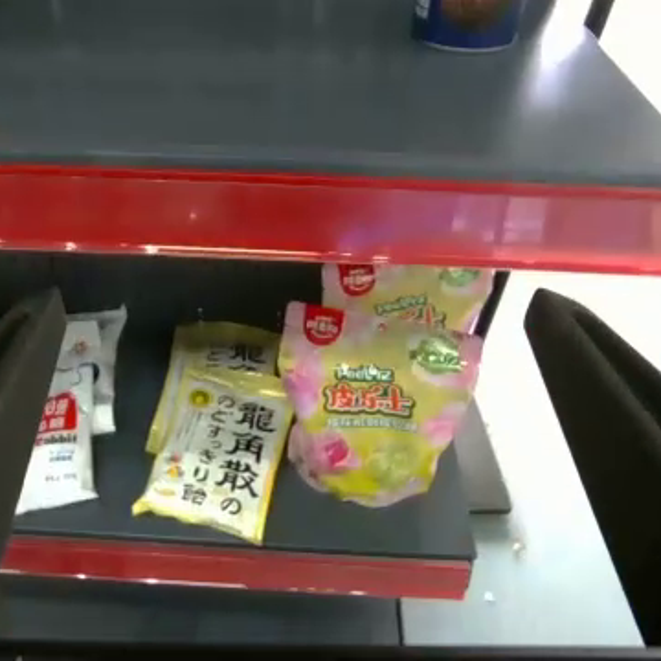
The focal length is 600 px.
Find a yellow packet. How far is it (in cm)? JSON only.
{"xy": [213, 474], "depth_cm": 61.5}
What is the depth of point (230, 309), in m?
0.767
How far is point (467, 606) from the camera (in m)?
1.046
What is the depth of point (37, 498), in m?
0.609
